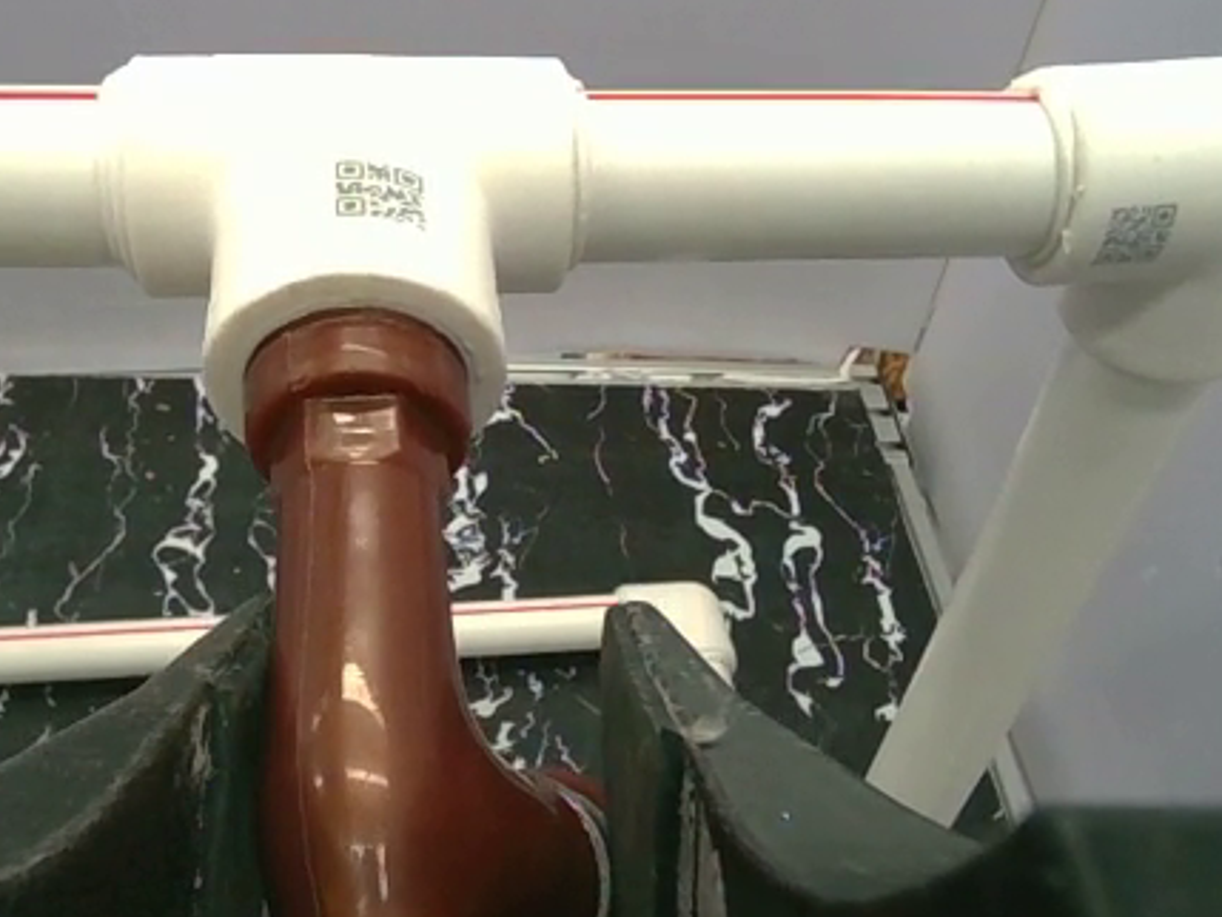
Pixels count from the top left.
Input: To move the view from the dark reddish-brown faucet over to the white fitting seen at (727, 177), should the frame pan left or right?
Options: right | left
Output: right
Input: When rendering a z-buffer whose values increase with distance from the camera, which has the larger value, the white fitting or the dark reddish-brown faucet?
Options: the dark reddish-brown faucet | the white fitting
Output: the white fitting
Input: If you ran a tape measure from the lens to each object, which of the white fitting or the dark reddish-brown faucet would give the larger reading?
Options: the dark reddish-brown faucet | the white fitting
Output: the white fitting
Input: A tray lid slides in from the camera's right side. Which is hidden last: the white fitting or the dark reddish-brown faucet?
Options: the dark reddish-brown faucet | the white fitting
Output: the dark reddish-brown faucet
